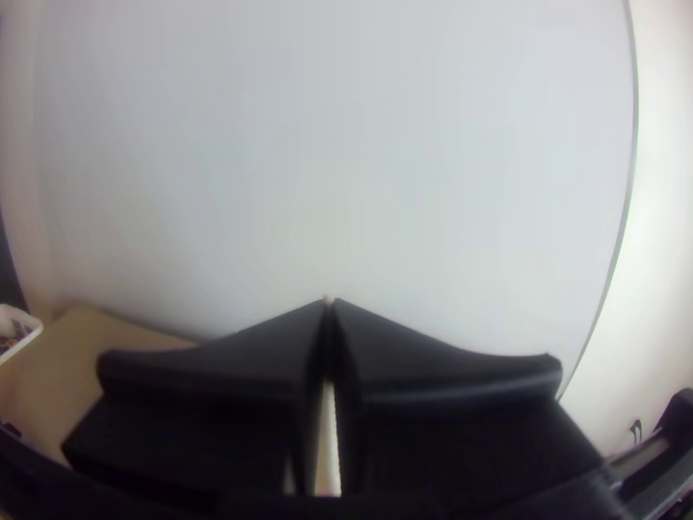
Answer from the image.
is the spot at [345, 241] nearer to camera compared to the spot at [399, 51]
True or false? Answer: false
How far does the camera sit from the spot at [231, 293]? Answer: 79.0 centimetres
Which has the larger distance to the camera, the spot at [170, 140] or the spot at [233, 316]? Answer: the spot at [233, 316]
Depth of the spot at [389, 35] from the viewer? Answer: 52.2 centimetres
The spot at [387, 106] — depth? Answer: 58.0 centimetres
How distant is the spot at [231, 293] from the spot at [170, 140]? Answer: 40.3 centimetres
